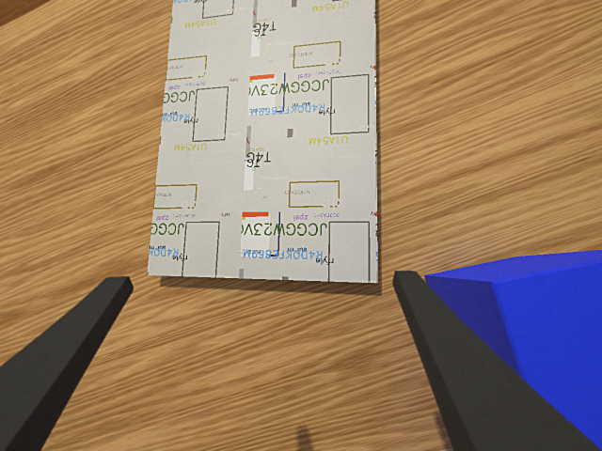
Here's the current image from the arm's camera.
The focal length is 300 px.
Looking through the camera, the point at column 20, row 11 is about 63 inches away.
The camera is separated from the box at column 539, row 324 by 4 inches.
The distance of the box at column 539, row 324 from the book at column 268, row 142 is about 7 inches.
